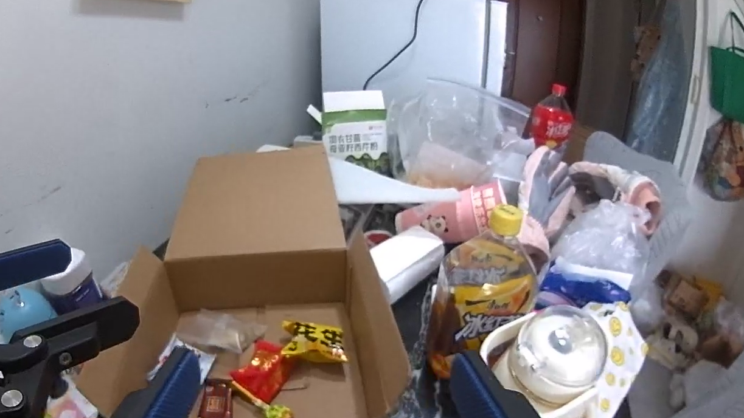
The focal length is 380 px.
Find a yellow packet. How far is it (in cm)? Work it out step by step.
Position in the image: (314, 342)
Edge pixels: (312, 363), (317, 323)
Apparent size = sqrt((317 - 312)**2 + (363 - 323)**2) = 40 px
Physical size ~ 4.5 cm
Depth = focal length * physical size / apparent size = 380 * 4.5 / 40 = 42.8 cm
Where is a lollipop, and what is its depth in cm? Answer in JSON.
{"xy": [277, 416], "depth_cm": 33.4}
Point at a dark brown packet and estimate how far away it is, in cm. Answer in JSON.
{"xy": [215, 407], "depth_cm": 35.3}
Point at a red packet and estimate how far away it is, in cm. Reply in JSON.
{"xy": [262, 376], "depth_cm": 37.4}
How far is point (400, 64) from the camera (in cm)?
90.3
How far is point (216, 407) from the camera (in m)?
0.35
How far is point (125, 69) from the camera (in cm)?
48.4
